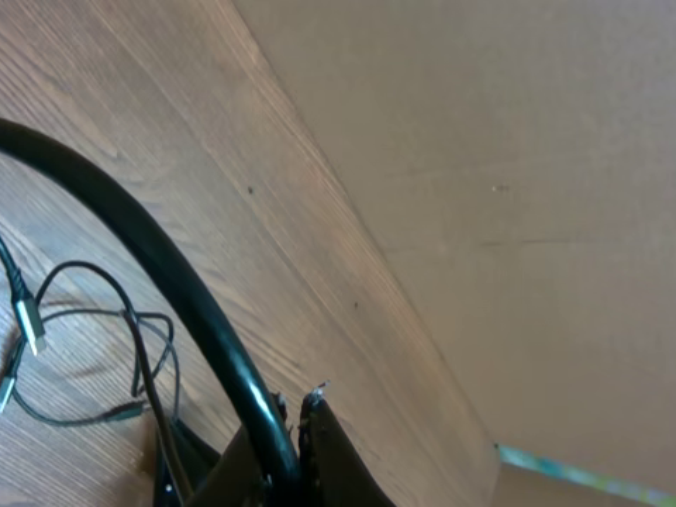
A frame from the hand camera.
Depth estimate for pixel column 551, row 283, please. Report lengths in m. 0.690 metres.
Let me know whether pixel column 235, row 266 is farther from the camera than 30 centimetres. Yes.
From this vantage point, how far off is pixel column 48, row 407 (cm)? 38.7 centimetres.
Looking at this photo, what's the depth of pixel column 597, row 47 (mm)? 446 millimetres.
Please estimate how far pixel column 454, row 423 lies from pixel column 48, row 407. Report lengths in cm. 81.9 centimetres.
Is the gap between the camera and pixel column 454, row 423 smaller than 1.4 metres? Yes.
